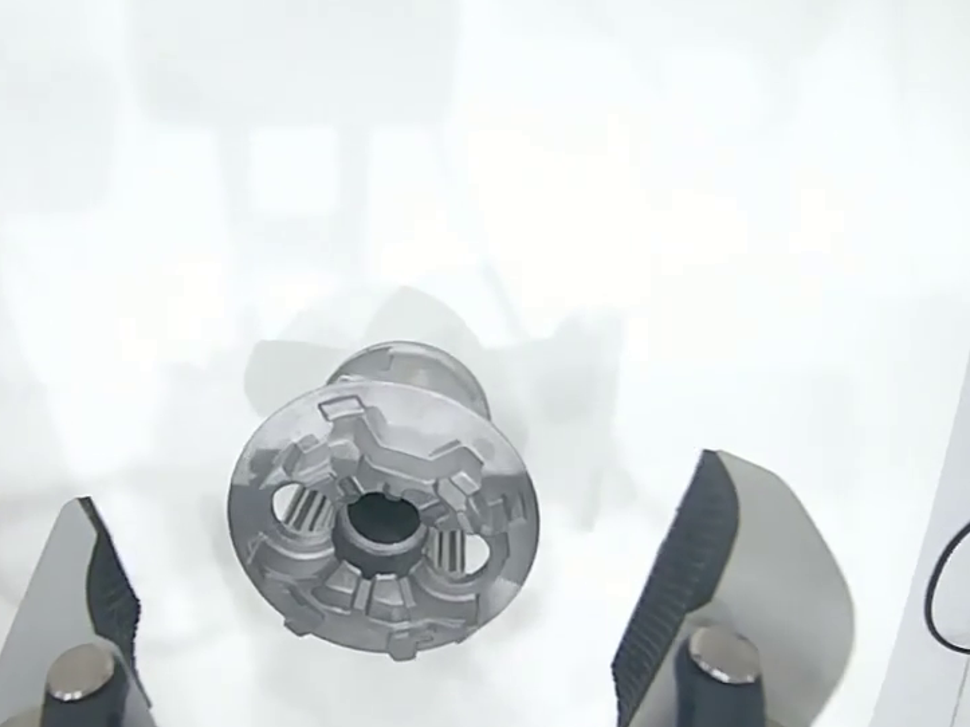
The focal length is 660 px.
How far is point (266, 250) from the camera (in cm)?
14.8
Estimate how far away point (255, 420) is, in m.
0.166
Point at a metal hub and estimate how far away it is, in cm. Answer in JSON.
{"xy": [366, 448], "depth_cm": 10.9}
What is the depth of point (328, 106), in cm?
13.5
